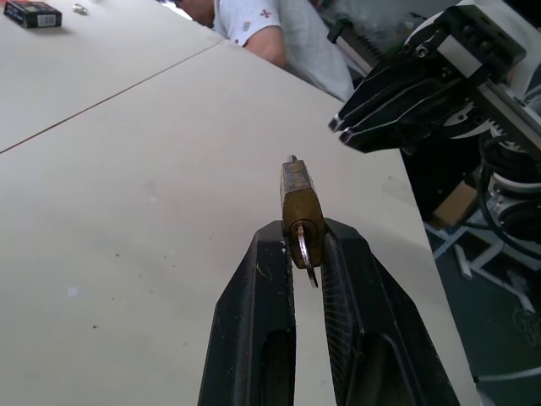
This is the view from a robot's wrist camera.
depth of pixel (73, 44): The distance from the camera to pixel (73, 44) is 36.9 cm.
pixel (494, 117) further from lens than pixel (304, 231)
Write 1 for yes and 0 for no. 1
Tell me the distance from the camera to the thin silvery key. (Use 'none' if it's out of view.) The photo places the thin silvery key at a depth of 8.8 cm.
